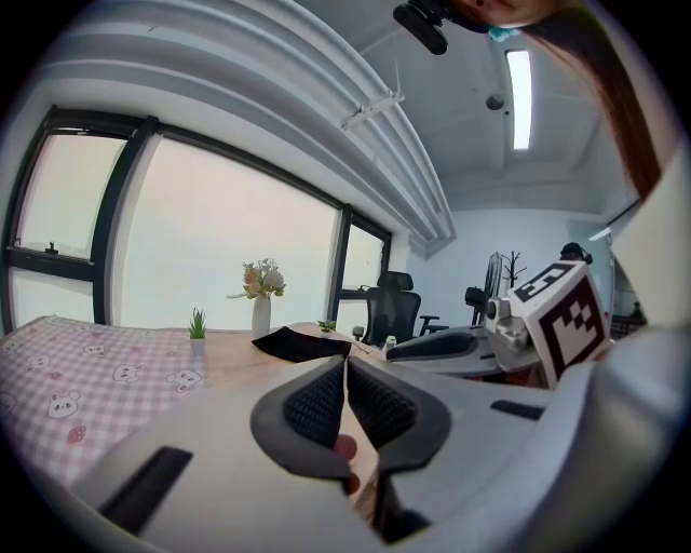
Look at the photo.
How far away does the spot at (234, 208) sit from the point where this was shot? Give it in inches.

36.4 in.

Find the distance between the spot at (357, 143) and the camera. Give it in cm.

100.9 cm.

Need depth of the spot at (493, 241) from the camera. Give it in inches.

81.6 in.

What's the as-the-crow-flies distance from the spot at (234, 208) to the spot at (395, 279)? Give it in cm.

147.8 cm.

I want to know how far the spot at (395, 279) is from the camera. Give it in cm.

156.7 cm.

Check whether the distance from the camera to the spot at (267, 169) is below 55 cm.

No.

